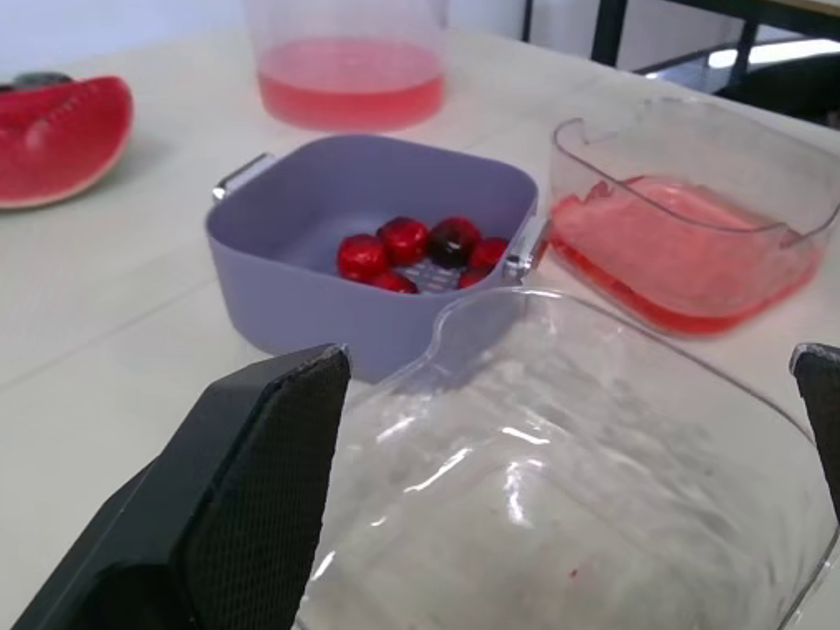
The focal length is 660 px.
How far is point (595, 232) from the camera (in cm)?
36.4
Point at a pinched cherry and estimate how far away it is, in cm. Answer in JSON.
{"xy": [454, 237], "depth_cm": 37.1}
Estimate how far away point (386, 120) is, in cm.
54.7
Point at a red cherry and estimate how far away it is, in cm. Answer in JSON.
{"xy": [403, 234], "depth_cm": 37.0}
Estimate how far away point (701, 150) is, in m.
0.459
